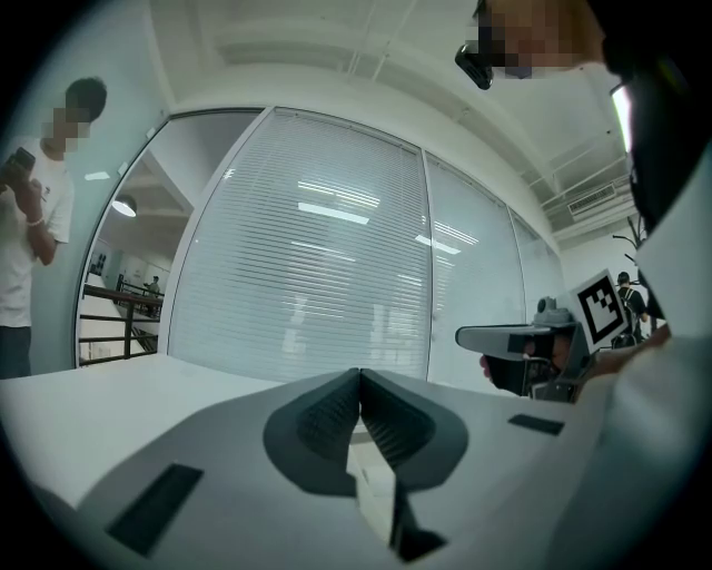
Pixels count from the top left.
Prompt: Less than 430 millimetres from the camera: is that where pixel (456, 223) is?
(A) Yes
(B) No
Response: B

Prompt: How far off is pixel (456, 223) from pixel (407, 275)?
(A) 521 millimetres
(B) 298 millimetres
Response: A

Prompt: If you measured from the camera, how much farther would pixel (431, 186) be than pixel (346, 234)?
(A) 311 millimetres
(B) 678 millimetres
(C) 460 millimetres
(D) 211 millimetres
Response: D

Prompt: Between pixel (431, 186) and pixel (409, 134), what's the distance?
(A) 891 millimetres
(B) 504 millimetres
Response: B

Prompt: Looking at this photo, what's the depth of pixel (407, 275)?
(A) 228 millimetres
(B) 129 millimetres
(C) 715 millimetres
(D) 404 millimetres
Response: C

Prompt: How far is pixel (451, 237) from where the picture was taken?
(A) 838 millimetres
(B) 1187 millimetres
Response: A

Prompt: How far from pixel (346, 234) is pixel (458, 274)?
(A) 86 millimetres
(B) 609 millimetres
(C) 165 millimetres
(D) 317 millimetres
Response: B

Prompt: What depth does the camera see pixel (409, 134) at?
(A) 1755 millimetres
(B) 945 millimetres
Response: B

